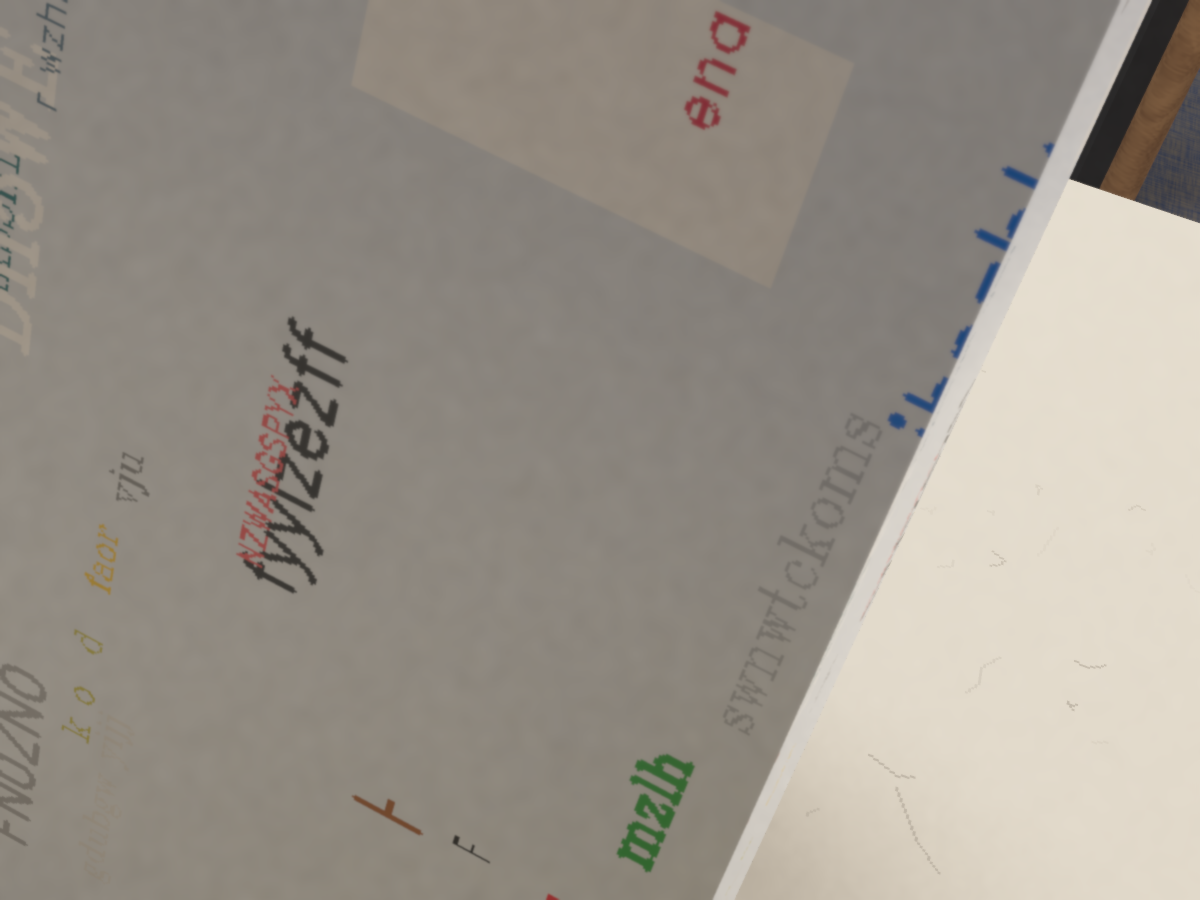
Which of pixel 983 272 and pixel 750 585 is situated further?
pixel 750 585

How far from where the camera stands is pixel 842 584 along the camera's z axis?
26.4cm

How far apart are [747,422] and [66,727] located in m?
0.13

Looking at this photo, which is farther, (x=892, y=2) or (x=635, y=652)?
(x=635, y=652)

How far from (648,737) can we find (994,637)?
0.23 m

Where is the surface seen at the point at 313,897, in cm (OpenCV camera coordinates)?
(-4.1, 6.4, 33.9)

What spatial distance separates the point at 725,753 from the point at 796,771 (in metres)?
0.18

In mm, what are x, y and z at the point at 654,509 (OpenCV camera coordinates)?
(6, 7, 270)

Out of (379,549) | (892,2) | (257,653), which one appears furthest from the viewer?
(257,653)

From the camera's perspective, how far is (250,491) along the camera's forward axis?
297 millimetres

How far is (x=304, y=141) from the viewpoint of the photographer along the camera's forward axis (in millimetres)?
261

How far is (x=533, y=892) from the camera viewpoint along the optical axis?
31.8cm

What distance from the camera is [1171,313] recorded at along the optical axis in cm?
60.5

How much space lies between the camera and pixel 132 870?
0.35 metres

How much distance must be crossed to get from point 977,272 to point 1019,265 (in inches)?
1.47

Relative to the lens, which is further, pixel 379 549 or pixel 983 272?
pixel 379 549

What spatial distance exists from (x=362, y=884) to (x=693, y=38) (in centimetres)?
14.9

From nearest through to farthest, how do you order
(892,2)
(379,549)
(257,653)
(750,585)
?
(892,2)
(750,585)
(379,549)
(257,653)

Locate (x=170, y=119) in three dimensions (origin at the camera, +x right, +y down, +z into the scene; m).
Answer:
(-0.049, -0.037, 0.268)

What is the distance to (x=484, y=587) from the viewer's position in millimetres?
289

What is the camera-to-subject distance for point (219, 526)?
30.3 centimetres

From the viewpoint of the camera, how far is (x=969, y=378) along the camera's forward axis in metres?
0.29
